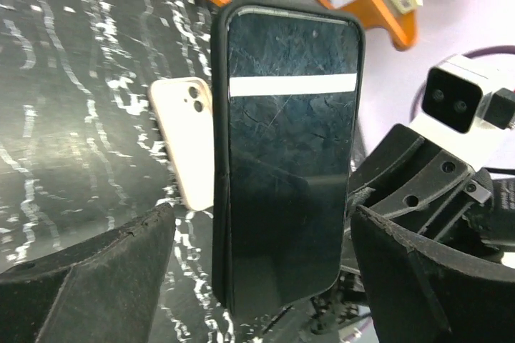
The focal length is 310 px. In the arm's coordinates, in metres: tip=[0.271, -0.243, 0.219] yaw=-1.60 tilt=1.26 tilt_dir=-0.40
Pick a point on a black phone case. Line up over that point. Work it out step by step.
Black phone case: at (219, 179)
Going straight down, the gripper lands at: (262, 211)
Error right in the picture ≈ -0.026 m
Error up in the picture ≈ 0.012 m
Picture right, in the arm's axes = (cos(yaw), sin(yaw)) = (cos(-1.60), sin(-1.60)) = (-0.029, -1.000)
Picture up, in the arm's axes = (-sin(yaw), cos(yaw)) = (1.000, -0.029)
Move = error right × picture right + error up × picture up = -0.026 × (-0.029, -1.000) + 0.012 × (1.000, -0.029) = (0.013, 0.026) m
Target = tip + move = (0.271, -0.243) + (0.013, 0.026) = (0.284, -0.217) m
Distance to move = √(0.013² + 0.026²) = 0.029 m
Lined up to begin with (within 0.02 m)? 0.029 ≥ 0.02, so no
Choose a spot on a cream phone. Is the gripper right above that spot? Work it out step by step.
Cream phone: at (184, 150)
Going straight down, the gripper lands at: (262, 211)
Error right in the picture ≈ 0.079 m, after correcting for the viewing angle (in raw pixels, the point is left of the landing spot)
Error up in the picture ≈ 0.088 m
Picture right, in the arm's axes = (cos(yaw), sin(yaw)) = (cos(-1.60), sin(-1.60)) = (-0.029, -1.000)
Picture up, in the arm's axes = (-sin(yaw), cos(yaw)) = (1.000, -0.029)
Move = error right × picture right + error up × picture up = 0.079 × (-0.029, -1.000) + 0.088 × (1.000, -0.029) = (0.086, -0.082) m
Target = tip + move = (0.271, -0.243) + (0.086, -0.082) = (0.357, -0.325) m
Distance to move = √(0.086² + (-0.082)²) = 0.119 m
Lined up (within 0.02 m)? 0.119 ≥ 0.02, so no
